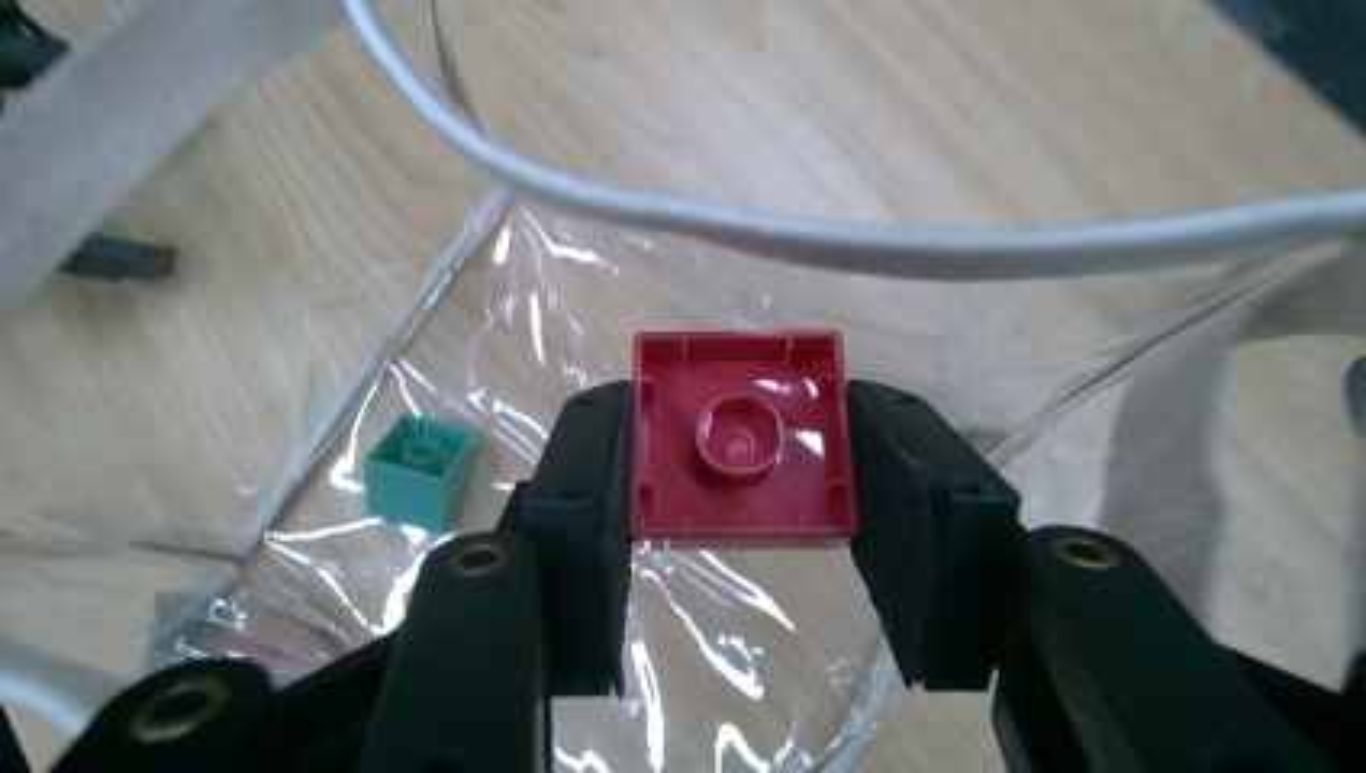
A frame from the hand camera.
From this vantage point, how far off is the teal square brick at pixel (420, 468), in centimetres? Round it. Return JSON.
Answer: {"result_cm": 26}
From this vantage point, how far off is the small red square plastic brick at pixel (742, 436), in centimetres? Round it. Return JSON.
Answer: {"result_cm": 10}
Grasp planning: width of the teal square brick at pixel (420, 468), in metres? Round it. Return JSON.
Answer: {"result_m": 0.04}
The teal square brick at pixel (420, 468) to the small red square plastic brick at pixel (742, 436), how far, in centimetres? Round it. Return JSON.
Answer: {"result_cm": 19}
